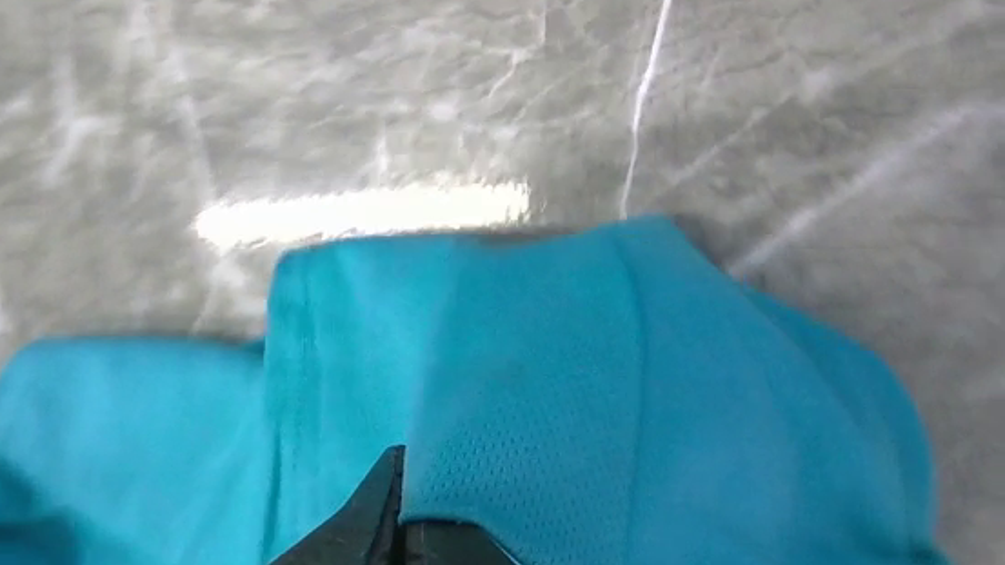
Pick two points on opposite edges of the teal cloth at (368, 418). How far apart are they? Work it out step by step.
Real span ≈ 29.6 cm
Edges: (1, 377), (932, 483)
Span in pixels = √((932 - 1)² + (483 - 377)²) = 937 px
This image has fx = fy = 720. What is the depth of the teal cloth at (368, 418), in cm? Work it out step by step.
Distance from the camera = focal length · real span / span in pixels = 720 · 29.6 / 937 = 22.7 cm
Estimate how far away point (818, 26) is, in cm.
17.9
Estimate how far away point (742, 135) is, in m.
0.19
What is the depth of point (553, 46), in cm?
19.9
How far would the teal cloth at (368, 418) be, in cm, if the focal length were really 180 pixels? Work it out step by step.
Distance from the camera = focal length · real span / span in pixels = 180 · 29.6 / 937 = 5.7 cm
